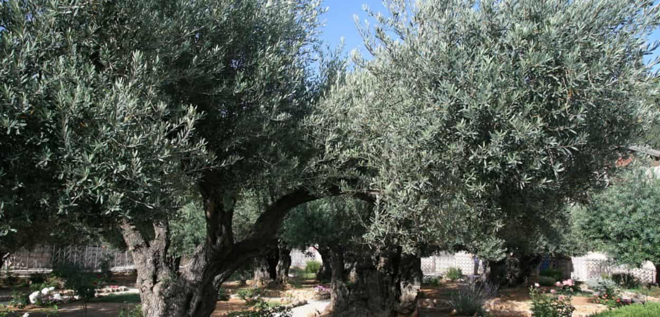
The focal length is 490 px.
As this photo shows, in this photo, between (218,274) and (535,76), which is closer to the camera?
(535,76)

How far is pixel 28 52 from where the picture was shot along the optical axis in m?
4.60

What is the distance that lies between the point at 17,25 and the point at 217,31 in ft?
7.93

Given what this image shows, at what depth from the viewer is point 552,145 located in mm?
5312

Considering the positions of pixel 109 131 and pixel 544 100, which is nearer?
pixel 109 131

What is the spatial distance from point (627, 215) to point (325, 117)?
18.3 meters

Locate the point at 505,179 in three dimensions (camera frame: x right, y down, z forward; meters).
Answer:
(2.07, 0.25, 5.78)

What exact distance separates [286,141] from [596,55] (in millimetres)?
4030

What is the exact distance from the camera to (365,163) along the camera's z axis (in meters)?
7.08

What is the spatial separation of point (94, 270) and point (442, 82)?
31.8 m

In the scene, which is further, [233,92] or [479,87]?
[233,92]

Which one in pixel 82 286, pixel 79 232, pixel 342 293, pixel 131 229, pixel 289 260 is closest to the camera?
pixel 131 229

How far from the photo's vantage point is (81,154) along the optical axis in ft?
14.6

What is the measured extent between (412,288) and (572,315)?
563 centimetres

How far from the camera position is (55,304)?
37.8 feet

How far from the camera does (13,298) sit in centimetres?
1722

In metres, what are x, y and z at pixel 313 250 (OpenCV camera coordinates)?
(-1.37, 7.81, 41.88)

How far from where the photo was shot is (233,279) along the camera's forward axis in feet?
99.9

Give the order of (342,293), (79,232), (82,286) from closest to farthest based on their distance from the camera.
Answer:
(79,232) → (342,293) → (82,286)

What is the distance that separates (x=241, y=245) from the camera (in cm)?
815

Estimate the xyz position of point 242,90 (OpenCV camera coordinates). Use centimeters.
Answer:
(-114, -89, 639)

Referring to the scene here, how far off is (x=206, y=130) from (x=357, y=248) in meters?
6.33

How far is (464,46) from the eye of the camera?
5.96 metres
